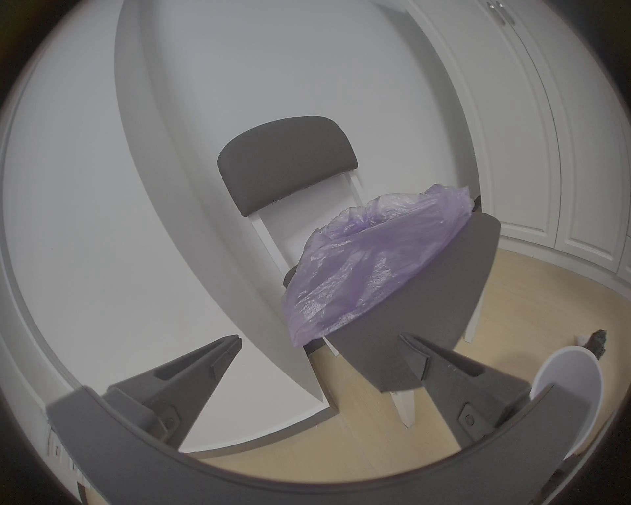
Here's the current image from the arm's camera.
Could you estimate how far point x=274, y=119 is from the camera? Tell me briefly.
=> From the viewpoint of this photo, point x=274, y=119 is 421mm away.
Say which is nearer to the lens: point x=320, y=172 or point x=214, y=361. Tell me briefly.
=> Between point x=214, y=361 and point x=320, y=172, the nearer to the camera turns out to be point x=214, y=361.
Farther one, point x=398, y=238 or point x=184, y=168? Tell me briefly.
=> Depth comparison of point x=398, y=238 and point x=184, y=168: the farther is point x=184, y=168.
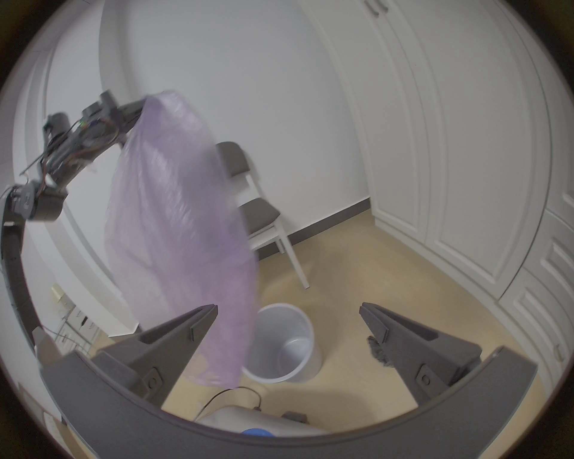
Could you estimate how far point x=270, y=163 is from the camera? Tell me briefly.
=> From the viewpoint of this photo, point x=270, y=163 is 850mm away.
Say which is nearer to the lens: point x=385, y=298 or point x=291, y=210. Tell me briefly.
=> Between point x=291, y=210 and point x=385, y=298, the nearer to the camera turns out to be point x=385, y=298.
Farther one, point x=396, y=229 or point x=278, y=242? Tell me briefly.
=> Depth comparison of point x=396, y=229 and point x=278, y=242: the farther is point x=278, y=242.
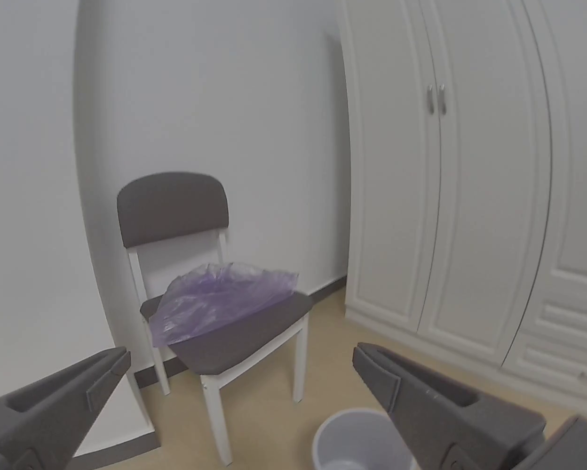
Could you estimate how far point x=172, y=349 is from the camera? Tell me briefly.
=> From the viewpoint of this photo, point x=172, y=349 is 448mm away.
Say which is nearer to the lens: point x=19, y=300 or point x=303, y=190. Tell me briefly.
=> Between point x=303, y=190 and point x=19, y=300, the nearer to the camera turns out to be point x=19, y=300.
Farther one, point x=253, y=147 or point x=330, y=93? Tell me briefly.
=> Depth comparison of point x=253, y=147 and point x=330, y=93: the farther is point x=330, y=93.
